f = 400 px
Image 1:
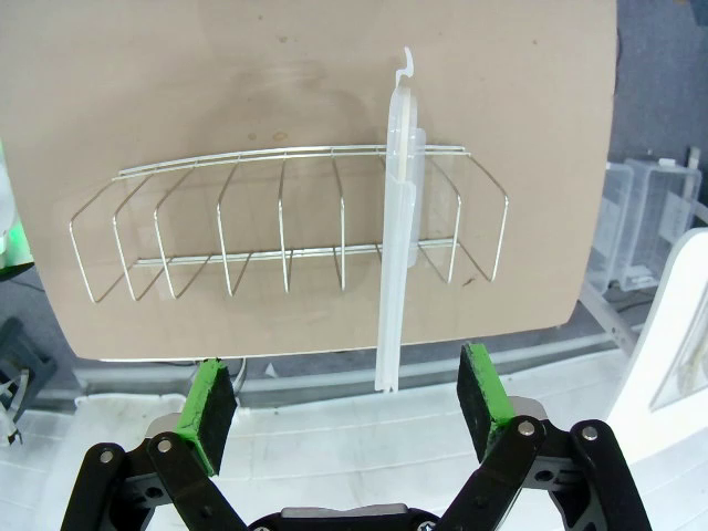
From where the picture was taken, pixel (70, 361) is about 161 centimeters away.
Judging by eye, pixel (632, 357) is 53 centimeters from the camera.
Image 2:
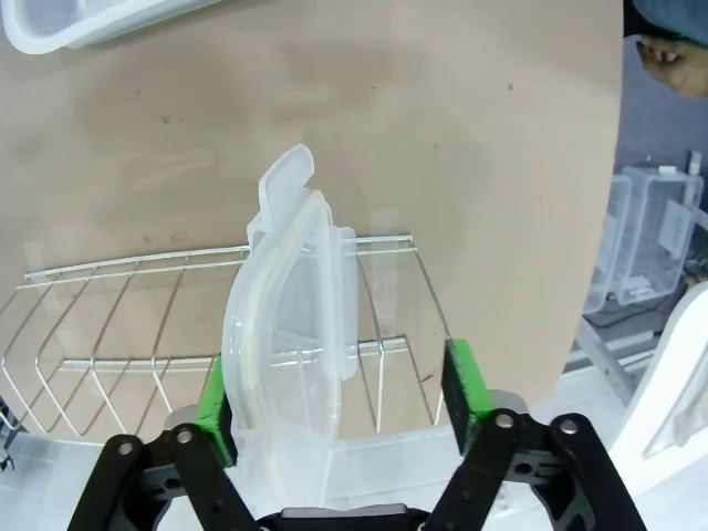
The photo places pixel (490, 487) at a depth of 7 centimeters.
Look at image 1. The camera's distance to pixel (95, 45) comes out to 25 centimeters.
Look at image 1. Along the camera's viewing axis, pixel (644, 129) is 120 centimeters out.
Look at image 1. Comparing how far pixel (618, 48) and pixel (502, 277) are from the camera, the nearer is pixel (502, 277).
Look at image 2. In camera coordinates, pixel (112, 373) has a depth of 29 centimeters.
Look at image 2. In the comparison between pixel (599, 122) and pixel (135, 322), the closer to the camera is pixel (599, 122).
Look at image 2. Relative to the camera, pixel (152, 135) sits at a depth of 21 centimeters.
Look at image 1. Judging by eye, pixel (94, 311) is 37 centimeters from the camera.
